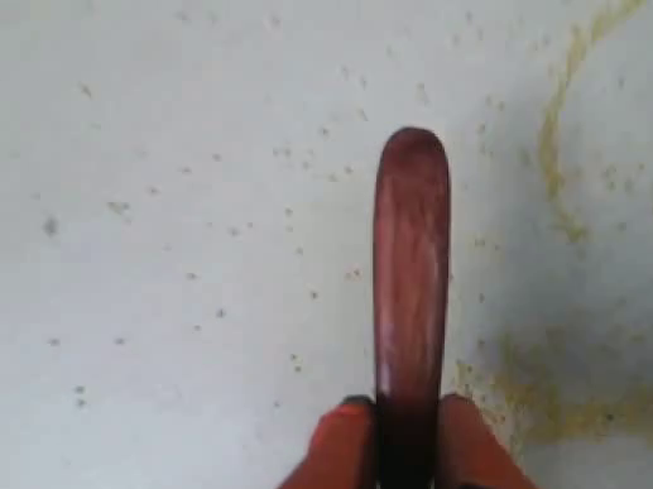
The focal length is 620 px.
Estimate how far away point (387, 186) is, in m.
0.094
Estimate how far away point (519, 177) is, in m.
0.150
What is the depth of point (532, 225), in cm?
15.0
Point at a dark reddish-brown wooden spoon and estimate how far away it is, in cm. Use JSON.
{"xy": [411, 220], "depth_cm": 9.3}
